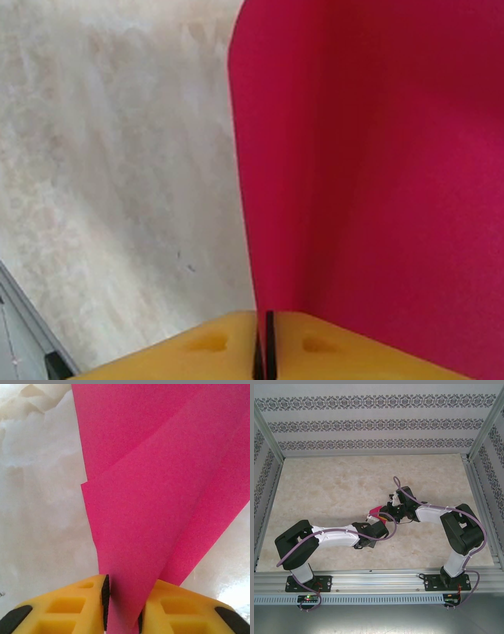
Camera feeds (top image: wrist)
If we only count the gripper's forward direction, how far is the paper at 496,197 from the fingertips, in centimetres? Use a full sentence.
The forward distance from the fingertips along the gripper's axis to the paper at 496,197 is 3 cm.
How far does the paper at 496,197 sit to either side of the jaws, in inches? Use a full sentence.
The lateral shift required before the jaws line up with the paper at 496,197 is 2 in right.
